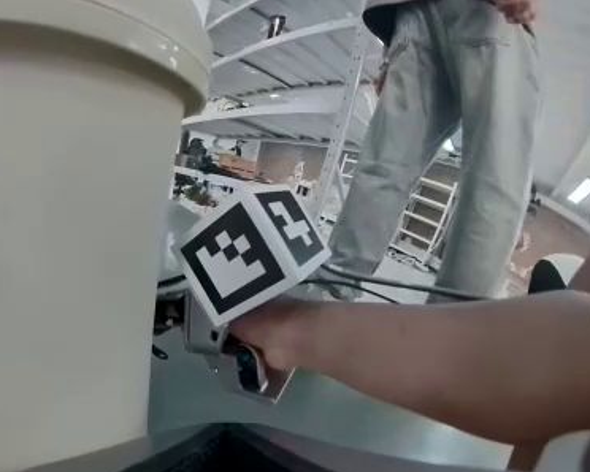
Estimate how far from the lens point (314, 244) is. Approximately 16.5 cm.
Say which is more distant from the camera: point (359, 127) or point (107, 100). Point (359, 127).
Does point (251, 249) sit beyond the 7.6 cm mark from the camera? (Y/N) Y
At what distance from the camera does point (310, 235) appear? Close to 16.6 cm.
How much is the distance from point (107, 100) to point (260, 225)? 9.1 cm
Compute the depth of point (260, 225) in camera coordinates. It's 13.1 cm away.
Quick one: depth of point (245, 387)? Maybe 17.0 cm.
